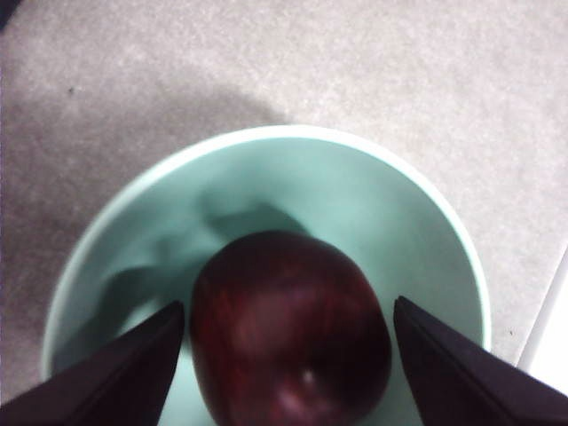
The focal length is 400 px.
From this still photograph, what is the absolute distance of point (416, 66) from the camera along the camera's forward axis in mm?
178

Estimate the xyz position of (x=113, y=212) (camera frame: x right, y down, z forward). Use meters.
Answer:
(-0.042, 0.000, 0.095)

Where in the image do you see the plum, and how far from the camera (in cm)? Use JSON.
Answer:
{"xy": [288, 333], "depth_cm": 9.2}

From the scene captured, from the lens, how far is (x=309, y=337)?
0.092 m

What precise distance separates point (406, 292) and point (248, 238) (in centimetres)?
6.6

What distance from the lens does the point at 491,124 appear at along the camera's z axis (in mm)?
189

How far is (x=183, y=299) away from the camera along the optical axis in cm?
15.1

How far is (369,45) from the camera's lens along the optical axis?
17.2 cm

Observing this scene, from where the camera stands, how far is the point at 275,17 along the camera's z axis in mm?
162

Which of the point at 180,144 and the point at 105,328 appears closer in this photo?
the point at 105,328

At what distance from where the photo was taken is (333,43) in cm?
16.8

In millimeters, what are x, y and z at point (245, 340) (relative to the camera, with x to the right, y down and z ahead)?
(-11, 29, 93)

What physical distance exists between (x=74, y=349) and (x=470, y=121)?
0.178 metres

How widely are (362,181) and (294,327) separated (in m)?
0.055

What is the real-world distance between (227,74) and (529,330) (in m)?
0.184

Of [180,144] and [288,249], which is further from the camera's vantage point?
[180,144]

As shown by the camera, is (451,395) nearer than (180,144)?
Yes

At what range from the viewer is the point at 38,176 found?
141 mm
